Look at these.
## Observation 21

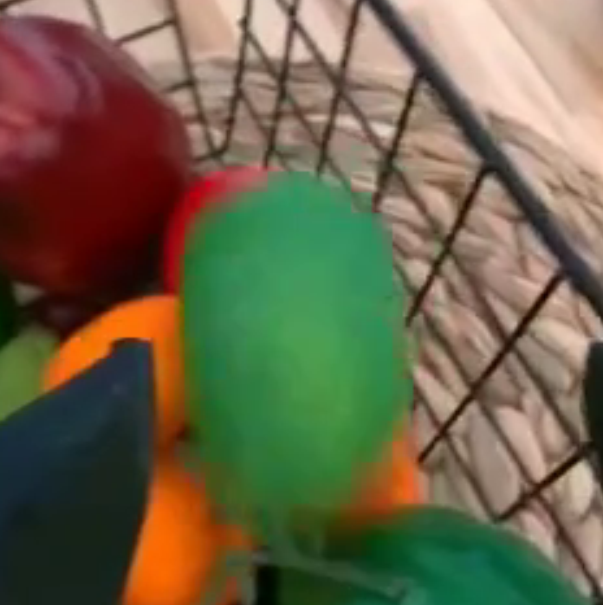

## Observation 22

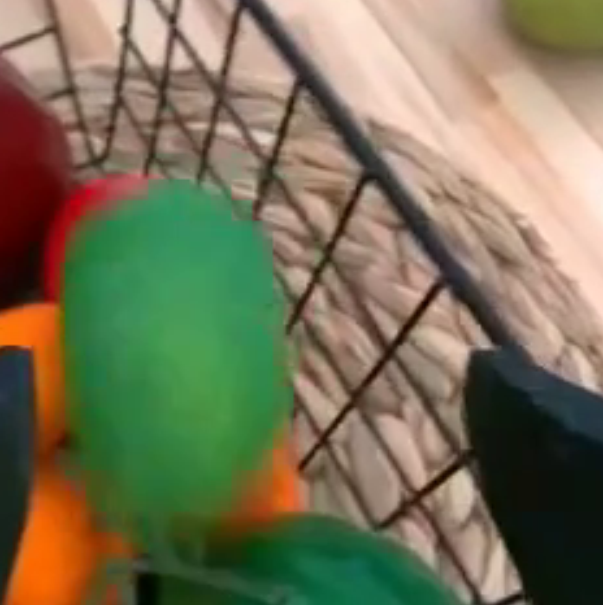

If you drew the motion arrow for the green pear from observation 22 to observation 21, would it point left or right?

right

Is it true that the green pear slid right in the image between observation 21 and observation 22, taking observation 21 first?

no

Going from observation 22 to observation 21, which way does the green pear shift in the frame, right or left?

right

